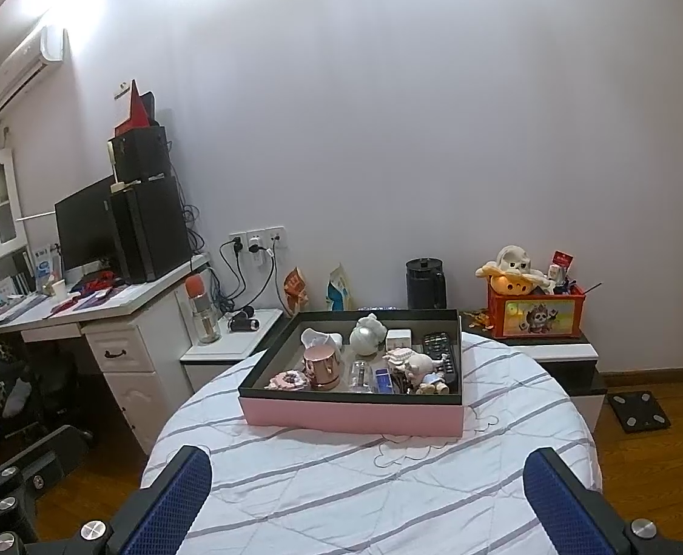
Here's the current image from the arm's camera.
Input: Could you estimate how far point <181, 201> is from the camera? No need to be exact.
Output: Depth: 153 cm.
Input: Which is at less depth: point <648, 228> or the pink tray near <355, 410>?
Output: The pink tray near <355, 410> is in front.
Input: Which one is closer to the lens, point <494, 348> or point <351, 281>, in this image?
Output: The closer one is point <494, 348>.
Input: If I drew a straight line from the pink tray near <355, 410> to point <648, 228>, how long would it be? No need to be exact.
Output: About 147 cm, straight-line.
Input: Give the depth of point <637, 360> relative to the camera. No need to be exact.
Output: 130 cm or so.
